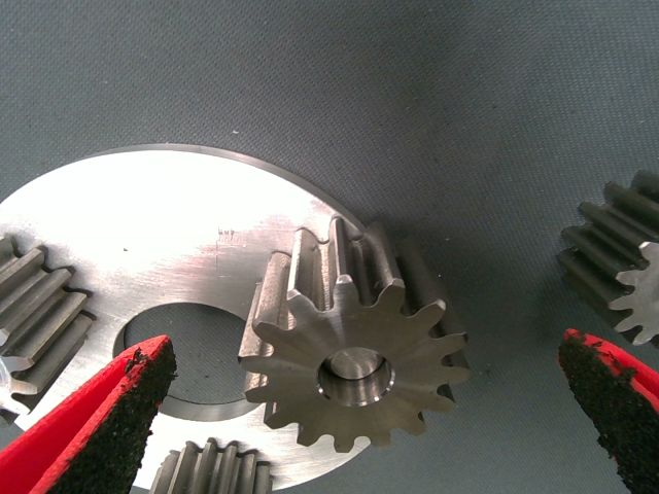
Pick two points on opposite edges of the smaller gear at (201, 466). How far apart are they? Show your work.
True size ≈ 3.8 cm
Opposite edges: (162, 466), (269, 466)
Apparent size = 269 − 162 = 107 px
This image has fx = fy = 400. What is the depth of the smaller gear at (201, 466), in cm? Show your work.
Distance from the camera = focal length × true size / apparent size = 400 × 3.8 / 107 = 14.2 cm
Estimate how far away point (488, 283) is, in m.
0.125
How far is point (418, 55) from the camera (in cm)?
9.6
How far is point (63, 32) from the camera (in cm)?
9.0
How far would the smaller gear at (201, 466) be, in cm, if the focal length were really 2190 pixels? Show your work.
Distance from the camera = focal length × true size / apparent size = 2190 × 3.8 / 107 = 77.8 cm
